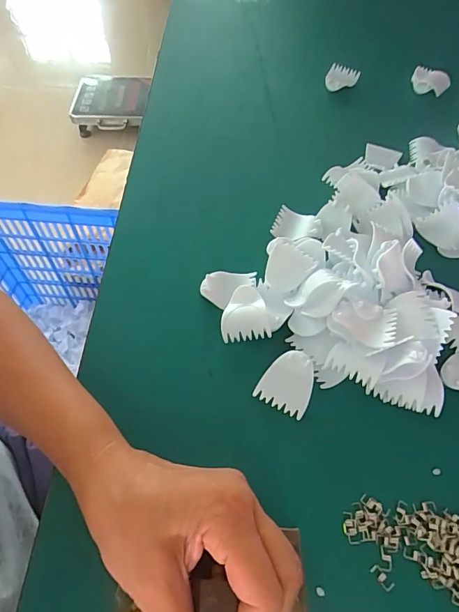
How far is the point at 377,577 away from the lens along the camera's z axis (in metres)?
0.255

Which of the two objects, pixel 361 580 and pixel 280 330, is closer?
pixel 361 580

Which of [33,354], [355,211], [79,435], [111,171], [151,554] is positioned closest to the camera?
[151,554]

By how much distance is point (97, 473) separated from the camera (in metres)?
0.226

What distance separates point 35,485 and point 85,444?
19.2 centimetres

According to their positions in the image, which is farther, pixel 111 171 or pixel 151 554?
pixel 111 171

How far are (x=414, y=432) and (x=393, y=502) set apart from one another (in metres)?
0.054

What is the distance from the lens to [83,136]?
155.6 cm

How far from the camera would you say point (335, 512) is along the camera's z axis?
0.903 ft

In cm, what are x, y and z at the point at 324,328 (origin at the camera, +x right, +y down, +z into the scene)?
(7.5, 1.8, 33.0)

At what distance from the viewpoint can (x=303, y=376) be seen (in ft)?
1.034

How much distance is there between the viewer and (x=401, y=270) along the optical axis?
1.117ft

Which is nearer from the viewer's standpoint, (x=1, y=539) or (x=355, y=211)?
(x=1, y=539)

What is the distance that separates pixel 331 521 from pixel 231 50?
0.664 m

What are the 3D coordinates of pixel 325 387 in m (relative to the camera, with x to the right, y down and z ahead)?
(0.074, 0.063, 0.322)

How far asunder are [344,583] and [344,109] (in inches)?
21.69

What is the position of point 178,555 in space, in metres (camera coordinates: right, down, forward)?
(-0.025, 0.123, 0.205)

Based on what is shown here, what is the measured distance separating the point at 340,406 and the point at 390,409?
0.037 meters

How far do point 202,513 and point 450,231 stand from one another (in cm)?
34.2

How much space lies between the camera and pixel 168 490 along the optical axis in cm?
21.6

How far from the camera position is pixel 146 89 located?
5.085 feet

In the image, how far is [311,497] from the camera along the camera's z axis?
11.05 inches

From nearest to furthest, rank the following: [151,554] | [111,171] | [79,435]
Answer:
[151,554]
[79,435]
[111,171]
